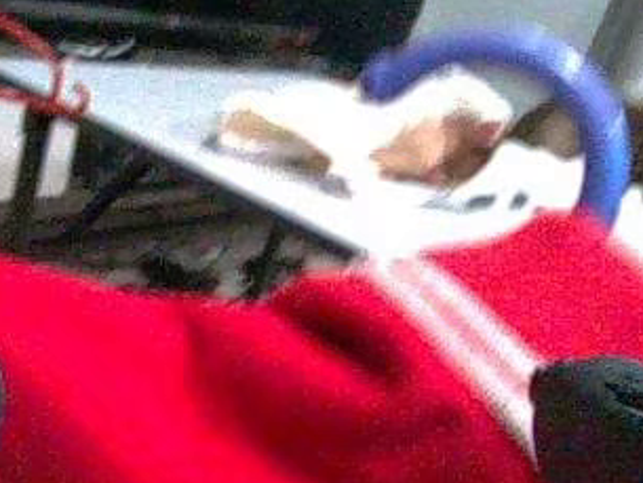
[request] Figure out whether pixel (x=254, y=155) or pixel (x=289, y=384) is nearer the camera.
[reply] pixel (x=289, y=384)
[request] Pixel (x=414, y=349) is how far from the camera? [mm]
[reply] 121
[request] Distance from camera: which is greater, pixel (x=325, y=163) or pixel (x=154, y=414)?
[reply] pixel (x=325, y=163)
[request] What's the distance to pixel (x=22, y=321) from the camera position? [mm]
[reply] 119
